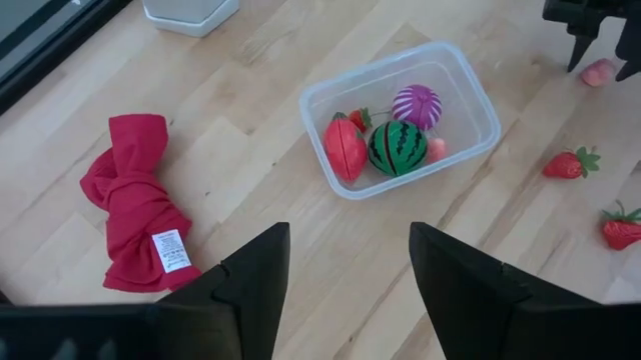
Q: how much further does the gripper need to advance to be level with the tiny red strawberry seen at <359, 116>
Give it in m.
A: 0.281
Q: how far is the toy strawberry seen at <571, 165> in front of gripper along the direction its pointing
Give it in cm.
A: 24.6
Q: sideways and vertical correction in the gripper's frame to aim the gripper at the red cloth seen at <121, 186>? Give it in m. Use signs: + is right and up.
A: (-0.213, -0.058)
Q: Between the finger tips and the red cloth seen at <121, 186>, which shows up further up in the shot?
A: The red cloth seen at <121, 186>
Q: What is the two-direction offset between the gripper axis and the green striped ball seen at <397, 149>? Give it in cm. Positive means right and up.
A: (+6.3, -2.4)
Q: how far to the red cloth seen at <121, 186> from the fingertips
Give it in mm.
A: 301
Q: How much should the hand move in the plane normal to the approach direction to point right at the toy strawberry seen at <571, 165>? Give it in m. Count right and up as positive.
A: (+0.264, -0.048)
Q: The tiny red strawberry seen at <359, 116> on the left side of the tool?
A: No
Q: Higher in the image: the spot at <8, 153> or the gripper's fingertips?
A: The spot at <8, 153>
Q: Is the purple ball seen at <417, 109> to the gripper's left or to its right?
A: right
